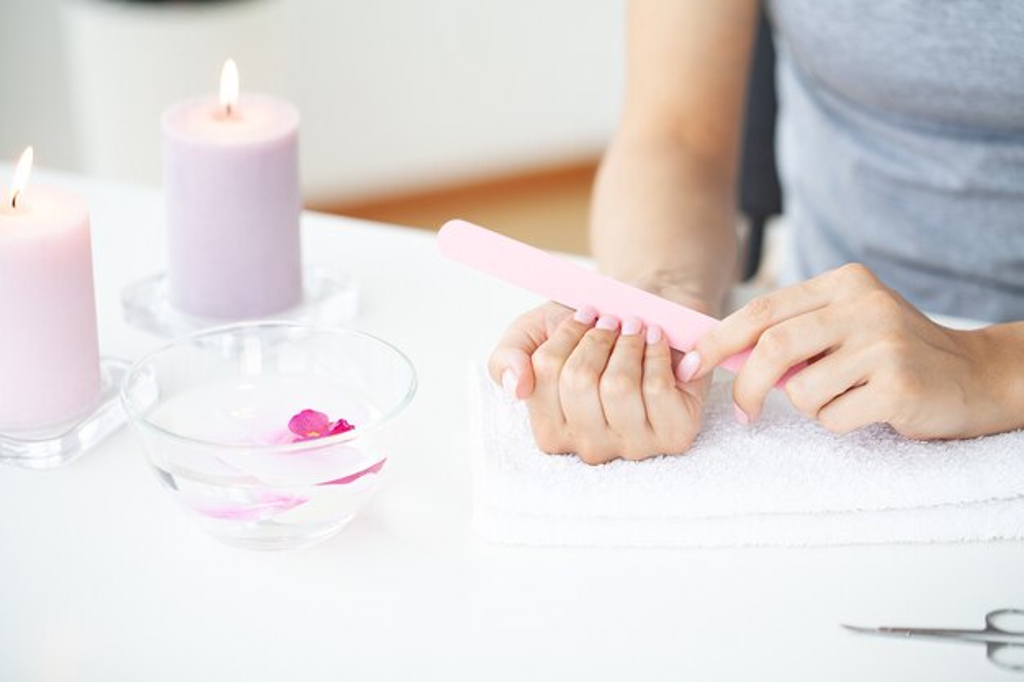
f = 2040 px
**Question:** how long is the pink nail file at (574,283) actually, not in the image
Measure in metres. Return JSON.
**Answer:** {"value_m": 0.169}

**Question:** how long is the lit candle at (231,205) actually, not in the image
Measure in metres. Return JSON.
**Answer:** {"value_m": 0.129}

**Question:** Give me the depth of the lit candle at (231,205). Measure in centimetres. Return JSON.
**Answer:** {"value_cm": 102.4}

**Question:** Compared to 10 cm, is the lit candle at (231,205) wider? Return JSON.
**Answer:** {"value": false}

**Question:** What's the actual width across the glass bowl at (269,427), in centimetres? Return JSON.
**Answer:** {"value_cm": 12.3}

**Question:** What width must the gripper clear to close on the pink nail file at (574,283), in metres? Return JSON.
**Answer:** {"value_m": 0.018}

